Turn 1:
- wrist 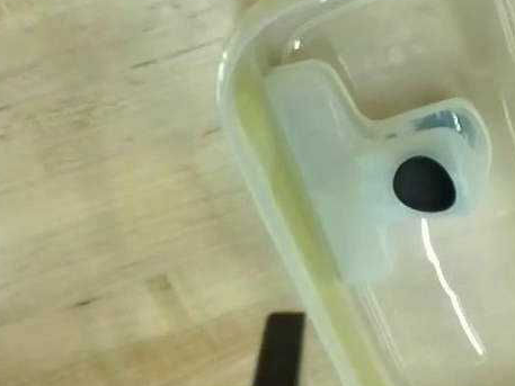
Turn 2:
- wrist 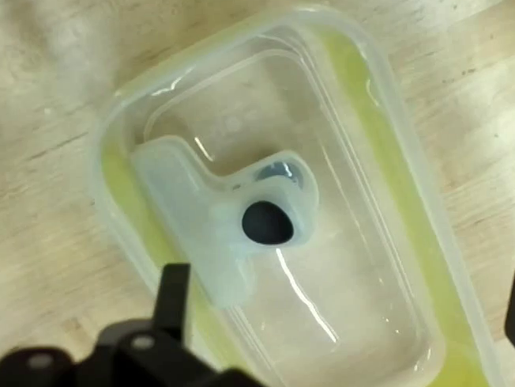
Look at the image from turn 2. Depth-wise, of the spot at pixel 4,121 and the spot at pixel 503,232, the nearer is the spot at pixel 4,121.
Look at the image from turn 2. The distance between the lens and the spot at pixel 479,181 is 12 inches.
